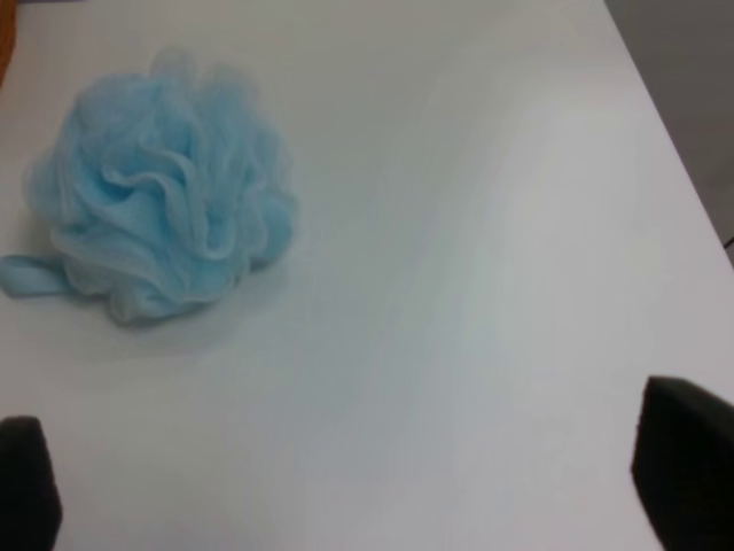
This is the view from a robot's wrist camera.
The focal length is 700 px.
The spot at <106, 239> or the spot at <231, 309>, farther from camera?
the spot at <231, 309>
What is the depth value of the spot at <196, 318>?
around 30.6 centimeters
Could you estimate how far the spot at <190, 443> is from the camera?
around 27.5 centimeters
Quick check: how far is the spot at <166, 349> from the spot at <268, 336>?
around 4.3 centimeters
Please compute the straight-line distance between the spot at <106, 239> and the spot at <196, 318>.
around 5.7 centimeters
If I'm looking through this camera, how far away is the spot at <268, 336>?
around 30.5 centimeters
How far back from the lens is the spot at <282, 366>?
around 29.7 centimeters
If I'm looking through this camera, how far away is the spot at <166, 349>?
around 29.7 centimeters
